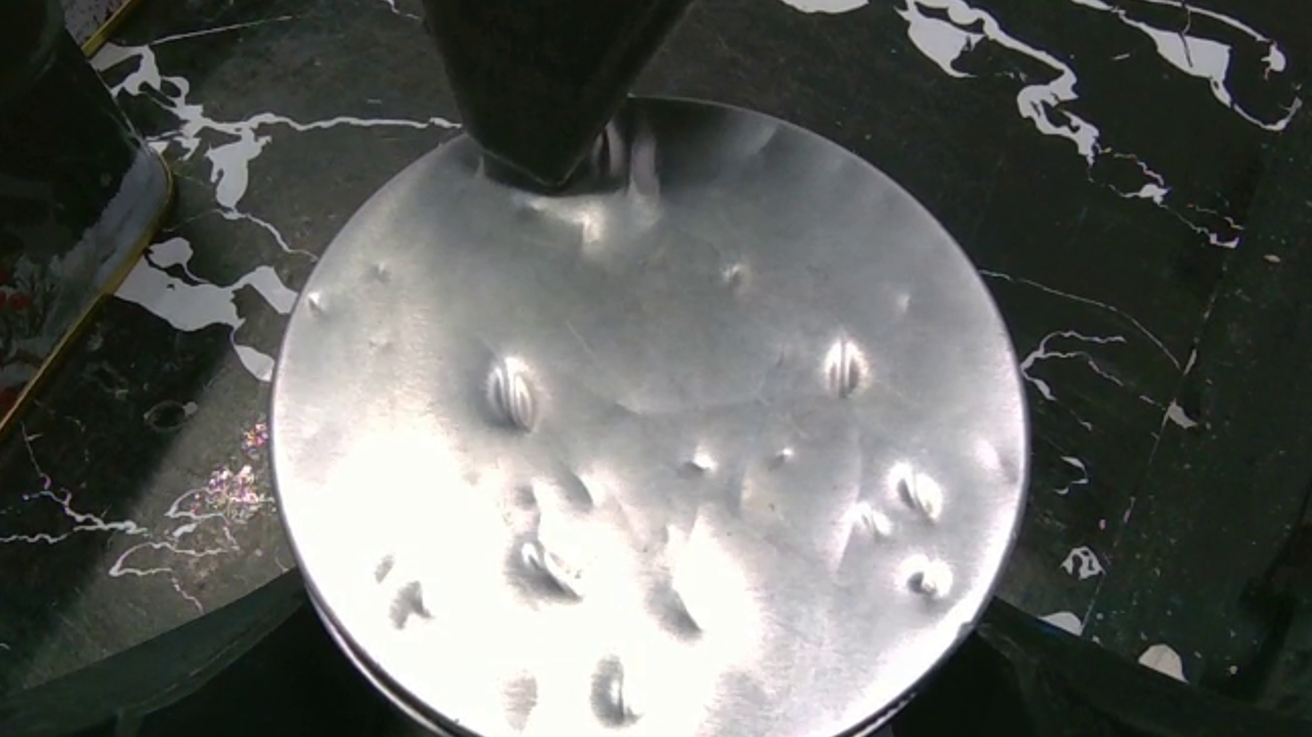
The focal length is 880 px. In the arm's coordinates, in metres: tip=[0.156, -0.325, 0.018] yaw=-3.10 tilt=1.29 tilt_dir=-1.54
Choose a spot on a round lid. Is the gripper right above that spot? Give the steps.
Round lid: at (652, 411)
Where the gripper would land: (632, 559)
Error right in the image: about 0.000 m
Error up in the image: about -0.002 m
Image right, in the arm's axes = (cos(yaw), sin(yaw)) = (cos(-3.10), sin(-3.10)) = (-0.999, -0.042)
Image up, in the arm's axes = (-sin(yaw), cos(yaw)) = (0.042, -0.999)
Move = error right * image right + error up * image up = 0.000 * (-0.999, -0.042) + (-0.002) * (0.042, -0.999) = (0.000, 0.002) m
Target = tip + move = (0.156, -0.325) + (0.000, 0.002) = (0.156, -0.323) m
Distance to move = sqrt(0.000^2 + 0.002^2) = 0.002 m
Lined up (within 0.02 m)? 0.002 < 0.02, so yes
